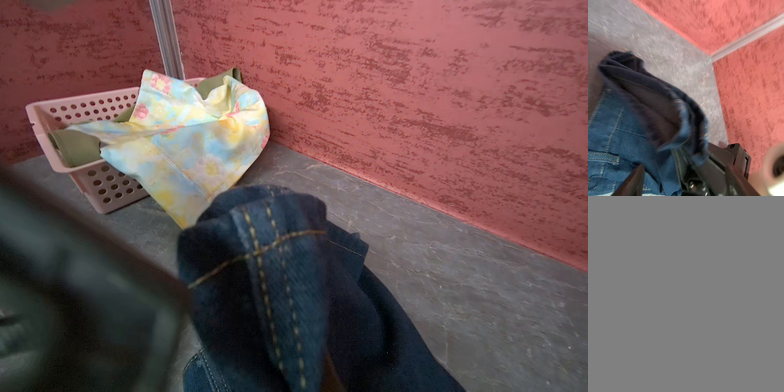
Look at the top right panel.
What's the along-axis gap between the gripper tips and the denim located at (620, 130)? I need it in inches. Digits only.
4.8
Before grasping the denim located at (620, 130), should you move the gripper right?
no
